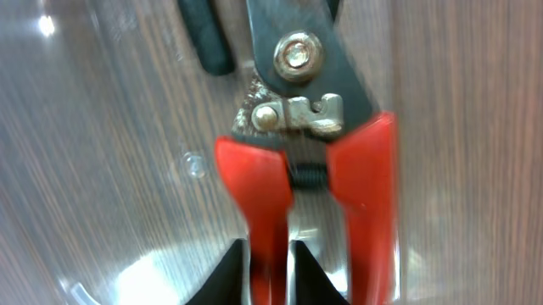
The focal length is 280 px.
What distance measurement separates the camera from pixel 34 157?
11.2 centimetres

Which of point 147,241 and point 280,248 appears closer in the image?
point 280,248

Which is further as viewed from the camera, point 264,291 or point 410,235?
point 410,235

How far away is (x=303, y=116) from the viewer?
0.227 ft

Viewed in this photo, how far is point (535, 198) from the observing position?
0.119 m

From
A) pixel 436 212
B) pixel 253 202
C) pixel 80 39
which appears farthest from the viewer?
pixel 436 212

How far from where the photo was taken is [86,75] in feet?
0.338

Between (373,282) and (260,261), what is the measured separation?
33 mm

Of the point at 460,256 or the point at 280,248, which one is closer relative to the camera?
the point at 280,248

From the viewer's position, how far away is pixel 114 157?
0.369ft

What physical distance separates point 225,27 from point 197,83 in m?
0.023

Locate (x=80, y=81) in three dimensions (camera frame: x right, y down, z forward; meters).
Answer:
(-0.072, -0.027, 0.104)

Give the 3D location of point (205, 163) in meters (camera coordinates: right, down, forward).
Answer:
(-0.026, 0.005, 0.113)

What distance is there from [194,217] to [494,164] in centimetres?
12.9

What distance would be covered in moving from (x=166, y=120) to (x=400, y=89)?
0.092 metres

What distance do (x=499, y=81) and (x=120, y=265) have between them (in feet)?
0.586

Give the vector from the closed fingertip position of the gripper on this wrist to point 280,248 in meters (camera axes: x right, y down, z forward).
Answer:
(0.003, -0.007, -0.016)

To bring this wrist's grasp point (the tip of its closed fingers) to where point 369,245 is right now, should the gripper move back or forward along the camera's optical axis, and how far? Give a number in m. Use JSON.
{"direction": "back", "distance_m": 0.018}

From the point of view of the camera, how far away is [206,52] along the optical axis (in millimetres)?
99

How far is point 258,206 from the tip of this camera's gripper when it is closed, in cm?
2.8

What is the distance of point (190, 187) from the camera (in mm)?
116

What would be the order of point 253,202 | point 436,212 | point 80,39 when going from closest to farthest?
point 253,202 → point 80,39 → point 436,212

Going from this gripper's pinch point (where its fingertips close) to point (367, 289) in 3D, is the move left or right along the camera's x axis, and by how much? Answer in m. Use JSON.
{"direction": "right", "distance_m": 0.029}

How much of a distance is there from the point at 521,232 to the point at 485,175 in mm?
36

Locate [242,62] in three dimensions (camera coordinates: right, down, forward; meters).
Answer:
(-0.010, -0.033, 0.102)

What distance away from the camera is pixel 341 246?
125 millimetres

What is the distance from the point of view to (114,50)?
101mm
